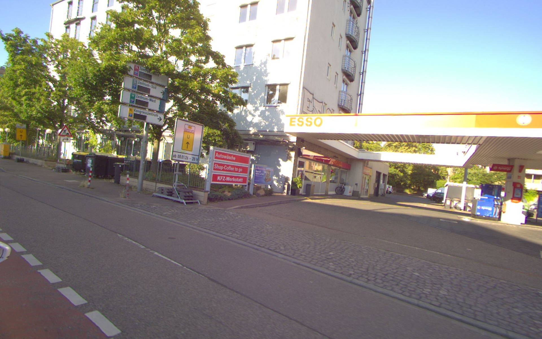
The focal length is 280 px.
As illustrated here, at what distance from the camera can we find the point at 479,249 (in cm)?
777

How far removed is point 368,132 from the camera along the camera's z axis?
12985 millimetres

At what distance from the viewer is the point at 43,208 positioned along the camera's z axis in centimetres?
721

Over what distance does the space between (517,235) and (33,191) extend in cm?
1890

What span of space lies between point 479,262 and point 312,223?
4561mm

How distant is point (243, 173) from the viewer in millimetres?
13048

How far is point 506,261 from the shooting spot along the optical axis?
673 cm

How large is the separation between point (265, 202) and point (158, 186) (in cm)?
481

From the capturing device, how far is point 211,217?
28.0 feet

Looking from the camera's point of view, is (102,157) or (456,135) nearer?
(456,135)

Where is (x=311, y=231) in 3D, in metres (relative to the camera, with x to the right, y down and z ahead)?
(1.11, 1.48, 7.90)

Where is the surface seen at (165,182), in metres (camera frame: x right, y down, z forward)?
(-5.13, 0.27, 13.40)

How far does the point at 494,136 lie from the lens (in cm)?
1058

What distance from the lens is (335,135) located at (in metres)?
14.5

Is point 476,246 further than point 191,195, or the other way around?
point 191,195

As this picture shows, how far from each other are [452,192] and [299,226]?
2672cm

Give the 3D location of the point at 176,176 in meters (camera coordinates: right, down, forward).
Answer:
(-5.22, 0.00, 15.14)

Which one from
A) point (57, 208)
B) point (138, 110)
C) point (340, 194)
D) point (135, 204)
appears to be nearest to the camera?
point (57, 208)

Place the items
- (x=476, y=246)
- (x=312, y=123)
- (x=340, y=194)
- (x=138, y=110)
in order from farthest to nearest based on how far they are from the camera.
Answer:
(x=340, y=194)
(x=312, y=123)
(x=138, y=110)
(x=476, y=246)

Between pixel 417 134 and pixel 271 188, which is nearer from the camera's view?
pixel 417 134

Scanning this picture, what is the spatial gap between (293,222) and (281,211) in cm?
224

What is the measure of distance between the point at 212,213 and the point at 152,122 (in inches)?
225

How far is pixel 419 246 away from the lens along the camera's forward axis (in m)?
7.54
